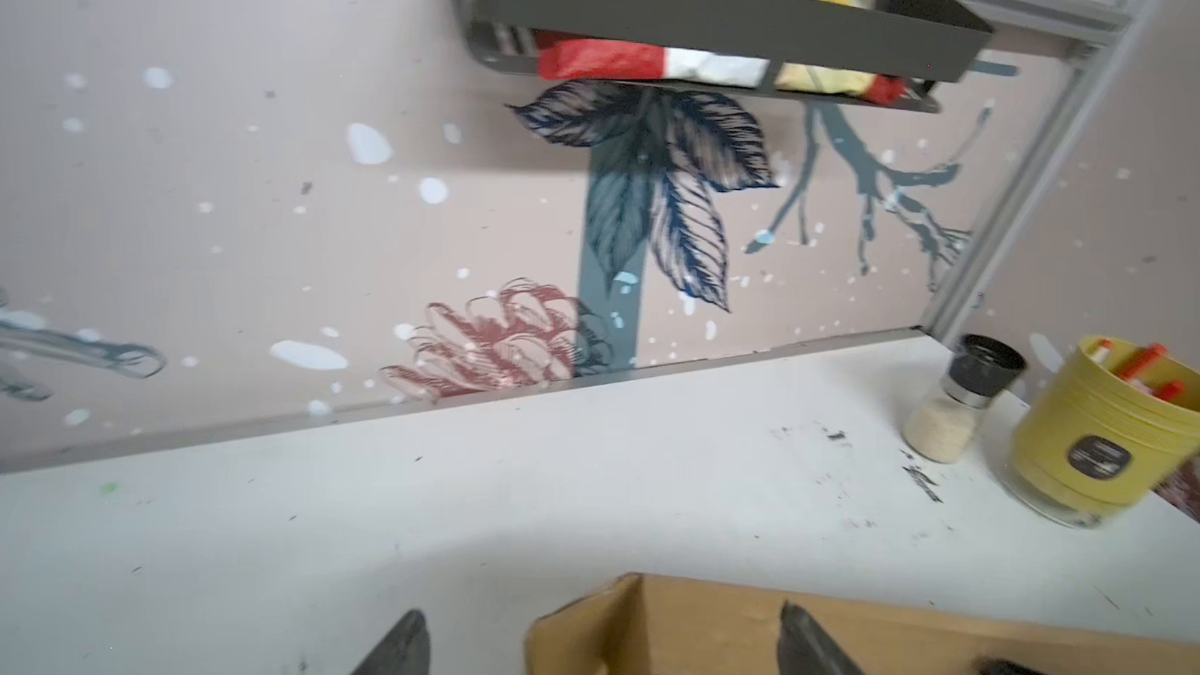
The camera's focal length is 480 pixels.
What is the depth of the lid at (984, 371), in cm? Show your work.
Physical size ~ 6.0 cm
Edge pixels: (976, 393), (998, 341)
Apparent size = sqrt((998 - 976)**2 + (393 - 341)**2) = 56 px
Depth = focal length * physical size / apparent size = 480 * 6.0 / 56 = 51.4 cm
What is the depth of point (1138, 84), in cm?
58.5
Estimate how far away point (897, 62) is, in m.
0.355
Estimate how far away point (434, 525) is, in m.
0.405
